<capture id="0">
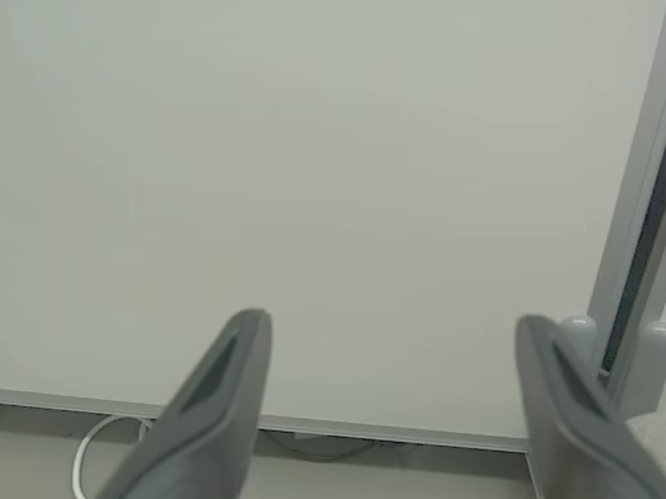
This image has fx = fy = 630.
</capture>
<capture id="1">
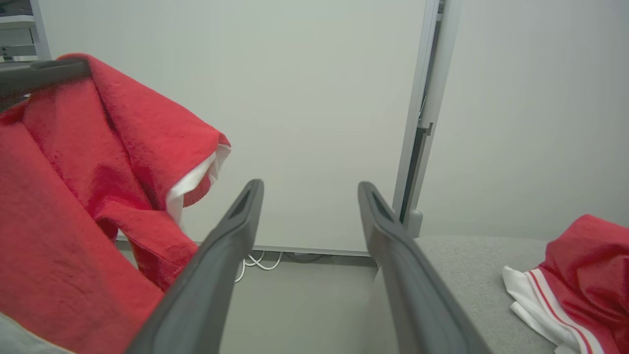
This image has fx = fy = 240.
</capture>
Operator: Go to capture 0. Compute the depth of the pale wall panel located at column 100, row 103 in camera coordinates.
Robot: About 57.0 centimeters.
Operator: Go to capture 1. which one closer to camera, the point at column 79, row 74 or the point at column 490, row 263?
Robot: The point at column 79, row 74 is closest.
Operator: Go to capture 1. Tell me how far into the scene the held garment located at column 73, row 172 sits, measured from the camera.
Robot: Looks like 14.0 centimeters.
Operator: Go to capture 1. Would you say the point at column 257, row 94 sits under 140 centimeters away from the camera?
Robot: Yes
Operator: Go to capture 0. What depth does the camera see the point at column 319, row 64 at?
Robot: Approximately 52.9 centimeters.
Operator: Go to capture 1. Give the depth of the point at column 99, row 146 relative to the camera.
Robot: Approximately 14.8 centimeters.
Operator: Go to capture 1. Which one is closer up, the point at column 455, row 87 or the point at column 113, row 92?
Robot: I'd say the point at column 113, row 92.
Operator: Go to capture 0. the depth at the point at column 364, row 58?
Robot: I'd say 52.2 centimeters.
